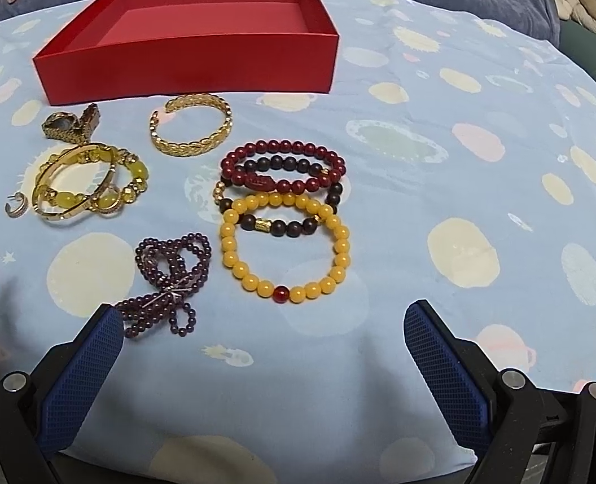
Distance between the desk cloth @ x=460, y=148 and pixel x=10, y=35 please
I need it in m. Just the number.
0.63
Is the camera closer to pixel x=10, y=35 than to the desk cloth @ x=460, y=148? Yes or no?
no
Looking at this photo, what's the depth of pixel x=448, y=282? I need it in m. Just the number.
0.17
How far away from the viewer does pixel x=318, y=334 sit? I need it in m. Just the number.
0.15
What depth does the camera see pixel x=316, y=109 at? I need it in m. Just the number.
0.24
